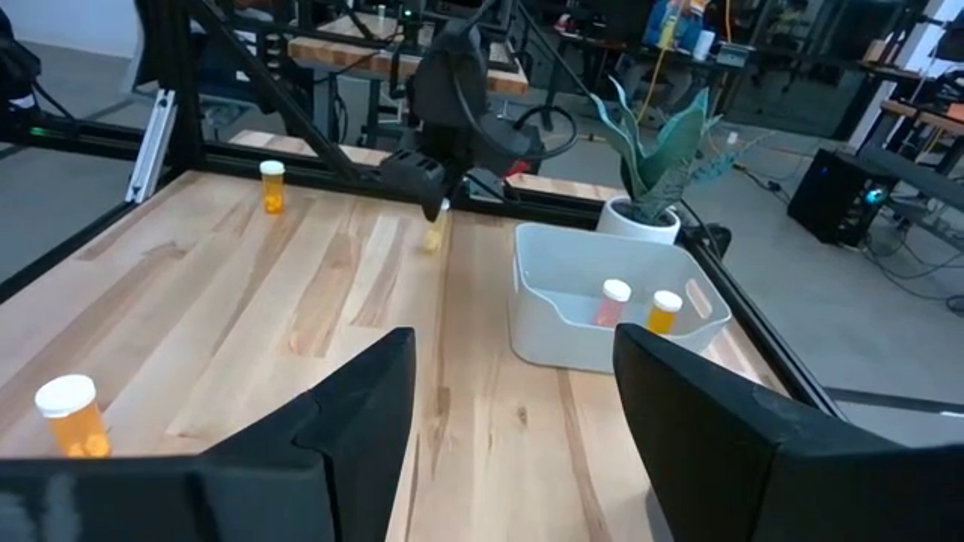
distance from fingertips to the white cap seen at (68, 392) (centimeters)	30.3
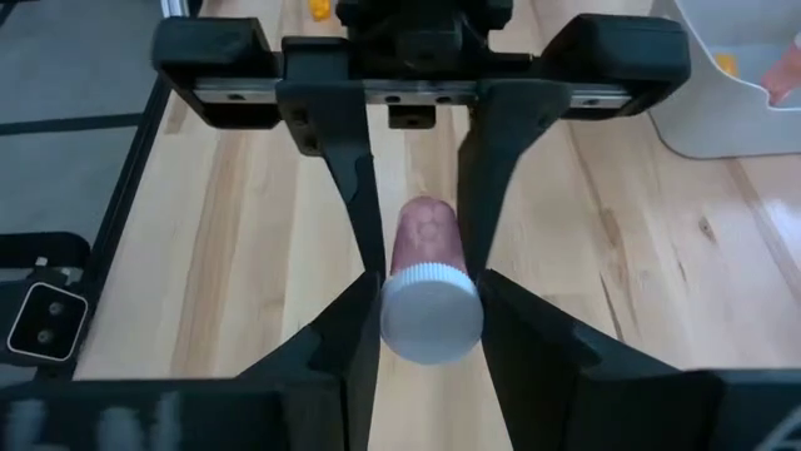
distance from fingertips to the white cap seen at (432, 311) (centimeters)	1.2
